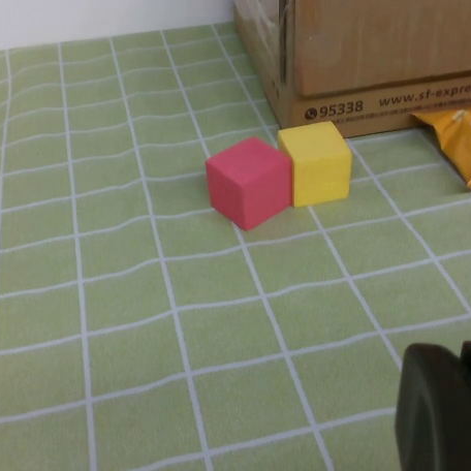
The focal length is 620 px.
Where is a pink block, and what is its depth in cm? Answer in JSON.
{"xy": [248, 176], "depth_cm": 37.3}
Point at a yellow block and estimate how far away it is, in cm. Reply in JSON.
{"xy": [317, 148], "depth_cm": 38.8}
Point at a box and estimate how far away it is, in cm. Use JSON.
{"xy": [358, 52], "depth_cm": 40.7}
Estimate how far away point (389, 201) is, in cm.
40.1
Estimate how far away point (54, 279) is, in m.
0.37
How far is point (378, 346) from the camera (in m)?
0.32
